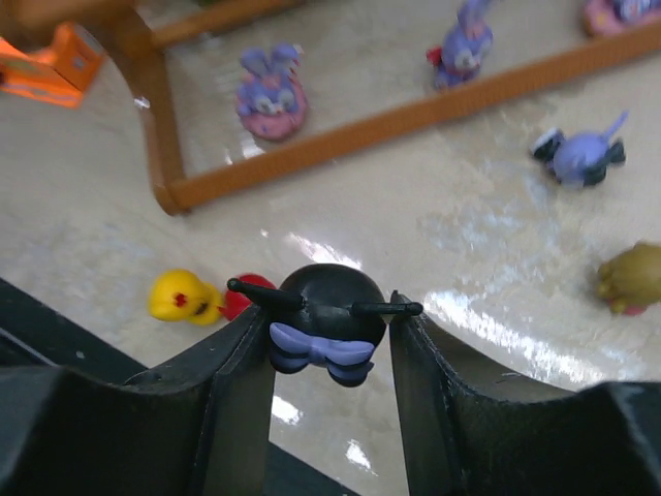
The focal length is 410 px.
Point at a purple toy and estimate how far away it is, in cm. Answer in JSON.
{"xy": [467, 43], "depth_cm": 27.7}
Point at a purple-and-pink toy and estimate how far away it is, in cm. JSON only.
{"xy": [272, 102], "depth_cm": 29.4}
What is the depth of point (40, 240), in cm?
35.2
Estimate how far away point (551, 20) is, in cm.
32.9
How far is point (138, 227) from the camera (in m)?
0.339
